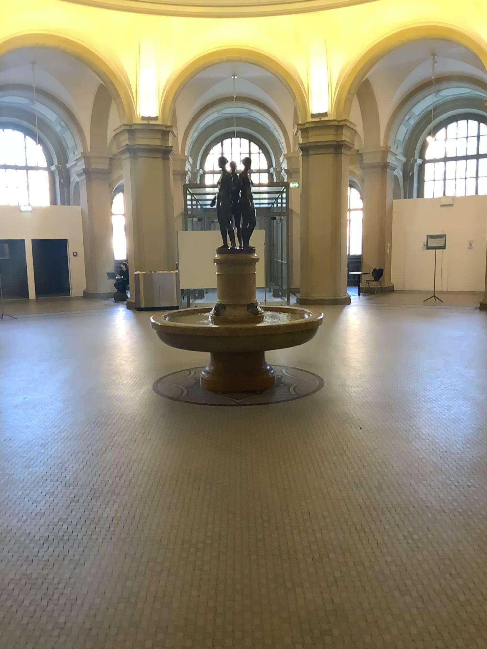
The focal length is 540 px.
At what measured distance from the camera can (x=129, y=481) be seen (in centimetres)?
360

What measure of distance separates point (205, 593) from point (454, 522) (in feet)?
4.85

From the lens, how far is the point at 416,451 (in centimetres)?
401

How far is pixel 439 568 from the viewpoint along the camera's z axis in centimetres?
259

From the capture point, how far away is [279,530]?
2955mm

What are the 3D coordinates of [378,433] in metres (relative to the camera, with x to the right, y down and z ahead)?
(1.10, 0.95, 4.39)

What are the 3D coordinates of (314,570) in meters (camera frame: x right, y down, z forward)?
(0.35, 1.21, 2.58)

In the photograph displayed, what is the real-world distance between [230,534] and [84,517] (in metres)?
0.89

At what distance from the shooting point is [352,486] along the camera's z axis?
347cm

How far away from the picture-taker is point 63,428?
463 cm

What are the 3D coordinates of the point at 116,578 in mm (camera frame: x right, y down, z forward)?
(-596, 1236, 2553)

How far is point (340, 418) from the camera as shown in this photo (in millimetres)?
4797

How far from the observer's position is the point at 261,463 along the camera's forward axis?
12.7 feet

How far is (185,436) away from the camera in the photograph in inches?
175

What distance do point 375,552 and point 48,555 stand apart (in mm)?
1668

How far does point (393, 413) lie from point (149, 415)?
2215 mm
